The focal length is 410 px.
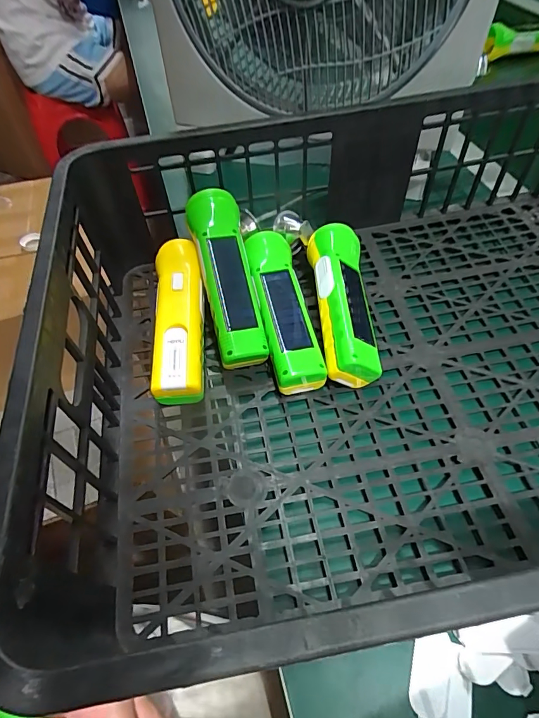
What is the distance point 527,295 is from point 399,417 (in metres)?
0.204

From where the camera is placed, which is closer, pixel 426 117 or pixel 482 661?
pixel 482 661

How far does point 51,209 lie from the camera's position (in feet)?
1.042

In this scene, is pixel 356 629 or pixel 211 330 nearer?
pixel 356 629

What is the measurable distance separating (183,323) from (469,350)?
262mm

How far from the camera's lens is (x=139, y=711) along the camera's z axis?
0.256 m

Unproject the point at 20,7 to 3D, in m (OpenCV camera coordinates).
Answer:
(-0.915, -1.286, 1.534)

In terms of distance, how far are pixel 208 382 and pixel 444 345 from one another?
0.729 feet

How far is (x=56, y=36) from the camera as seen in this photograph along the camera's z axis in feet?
5.106

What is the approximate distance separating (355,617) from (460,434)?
8.81 inches

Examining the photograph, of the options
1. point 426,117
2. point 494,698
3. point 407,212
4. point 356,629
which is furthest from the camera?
point 407,212

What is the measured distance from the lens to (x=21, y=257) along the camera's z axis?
101.8 cm

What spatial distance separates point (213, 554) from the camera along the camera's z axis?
0.276 meters

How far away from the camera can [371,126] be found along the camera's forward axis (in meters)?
0.400

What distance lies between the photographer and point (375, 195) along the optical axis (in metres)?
0.481

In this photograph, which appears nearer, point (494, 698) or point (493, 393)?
point (494, 698)

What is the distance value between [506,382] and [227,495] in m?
0.259

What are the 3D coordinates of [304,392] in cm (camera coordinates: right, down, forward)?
(3.0, 3.0, 35.8)

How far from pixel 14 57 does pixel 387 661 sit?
2143 mm

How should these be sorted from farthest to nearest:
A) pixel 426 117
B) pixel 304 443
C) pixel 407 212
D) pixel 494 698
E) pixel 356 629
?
pixel 407 212
pixel 426 117
pixel 304 443
pixel 494 698
pixel 356 629

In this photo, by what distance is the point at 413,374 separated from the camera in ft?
1.208

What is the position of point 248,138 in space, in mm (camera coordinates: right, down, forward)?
(-20, -206, 392)

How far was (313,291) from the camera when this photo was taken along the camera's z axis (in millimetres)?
433
